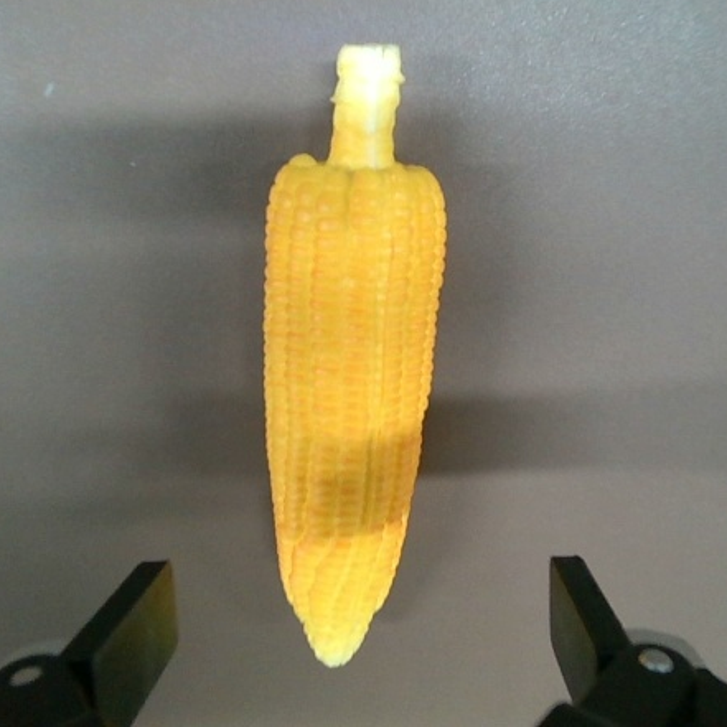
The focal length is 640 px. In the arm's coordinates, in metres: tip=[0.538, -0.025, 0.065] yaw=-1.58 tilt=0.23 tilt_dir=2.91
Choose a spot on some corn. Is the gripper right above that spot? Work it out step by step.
Corn: pixel (356, 223)
Going straight down, the gripper lands at: (374, 495)
Offset right in the image ≈ -0.003 m
Offset up in the image ≈ 0.083 m
Image right, in the arm's axes = (cos(yaw), sin(yaw)) = (cos(-1.58), sin(-1.58)) = (-0.009, -1.000)
Image up, in the arm's axes = (-sin(yaw), cos(yaw)) = (1.000, -0.009)
Move = offset right · image right + offset up · image up = -0.003 · (-0.009, -1.000) + 0.083 · (1.000, -0.009) = (0.083, 0.002) m
New position = tip + move = (0.538, -0.025) + (0.083, 0.002) = (0.621, -0.023) m
Distance to move = √(0.083² + 0.002²) = 0.083 m
Lined up (within 0.02 m)? 0.083 ≥ 0.02, so no
